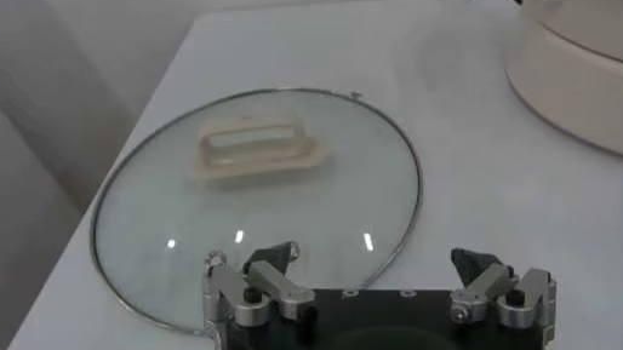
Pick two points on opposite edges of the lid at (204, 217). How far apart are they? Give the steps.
Actual size ≈ 27.7 cm
Edges: (91, 249), (416, 158)
Size in the image = √((416 − 91)² + (249 − 158)²) = 337 px
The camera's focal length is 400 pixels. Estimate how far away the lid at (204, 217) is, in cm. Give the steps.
Distance = focal length × actual size / size in the image = 400 × 27.7 / 337 = 32.9 cm
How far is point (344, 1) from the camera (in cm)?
65.4
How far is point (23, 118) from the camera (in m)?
0.717
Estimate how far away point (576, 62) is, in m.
0.339
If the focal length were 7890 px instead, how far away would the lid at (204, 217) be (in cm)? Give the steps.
Distance = focal length × actual size / size in the image = 7890 × 27.7 / 337 = 648.5 cm
